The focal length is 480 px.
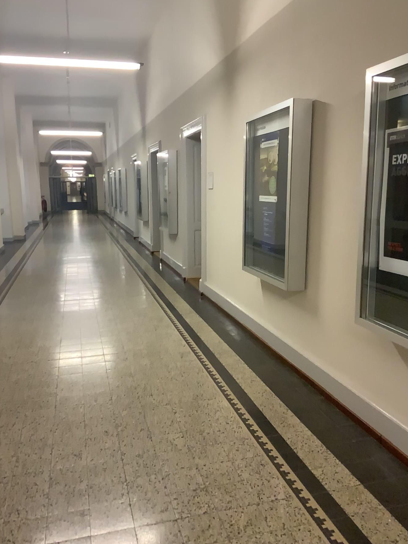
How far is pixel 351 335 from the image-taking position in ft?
10.9

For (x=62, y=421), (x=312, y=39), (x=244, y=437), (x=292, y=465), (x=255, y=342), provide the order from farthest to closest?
1. (x=255, y=342)
2. (x=312, y=39)
3. (x=62, y=421)
4. (x=244, y=437)
5. (x=292, y=465)

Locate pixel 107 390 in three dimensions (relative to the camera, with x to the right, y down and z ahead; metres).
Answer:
(-0.74, 0.91, 3.73)

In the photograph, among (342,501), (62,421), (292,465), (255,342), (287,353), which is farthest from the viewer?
(255,342)

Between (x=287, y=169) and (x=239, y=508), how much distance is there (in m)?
2.57

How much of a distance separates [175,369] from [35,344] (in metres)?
1.55

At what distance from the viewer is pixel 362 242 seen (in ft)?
10.1

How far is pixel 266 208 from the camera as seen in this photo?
14.3 ft

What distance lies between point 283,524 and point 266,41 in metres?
3.96

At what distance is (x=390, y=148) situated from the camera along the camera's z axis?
2.70 metres

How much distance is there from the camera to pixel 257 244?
15.0ft

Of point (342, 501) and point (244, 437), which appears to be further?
point (244, 437)

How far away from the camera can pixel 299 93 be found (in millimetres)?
3784

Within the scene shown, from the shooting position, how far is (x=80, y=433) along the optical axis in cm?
309

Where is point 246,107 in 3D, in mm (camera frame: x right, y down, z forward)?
(428, -1646, 4813)

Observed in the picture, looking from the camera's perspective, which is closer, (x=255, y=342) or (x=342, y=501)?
(x=342, y=501)

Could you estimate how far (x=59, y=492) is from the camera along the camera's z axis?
2515mm

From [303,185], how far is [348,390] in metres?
1.56

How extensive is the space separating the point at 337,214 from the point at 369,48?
42.4 inches

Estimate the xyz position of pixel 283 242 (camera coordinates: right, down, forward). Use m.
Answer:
(0.67, -0.25, 4.08)

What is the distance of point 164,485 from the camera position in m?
2.56

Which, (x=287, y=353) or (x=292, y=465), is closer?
(x=292, y=465)

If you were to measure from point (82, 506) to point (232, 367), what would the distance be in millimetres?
1946
